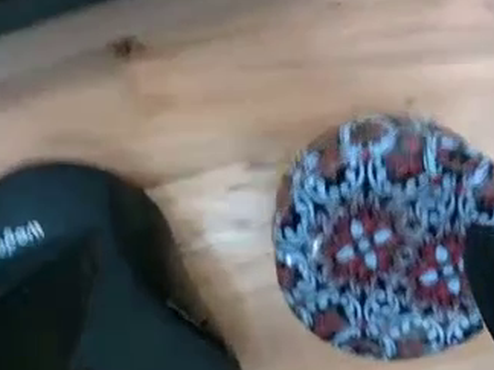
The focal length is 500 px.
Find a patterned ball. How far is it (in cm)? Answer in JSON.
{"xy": [389, 189], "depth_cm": 11.4}
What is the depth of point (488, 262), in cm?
9.9
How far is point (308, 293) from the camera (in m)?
0.124
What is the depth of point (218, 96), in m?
0.150
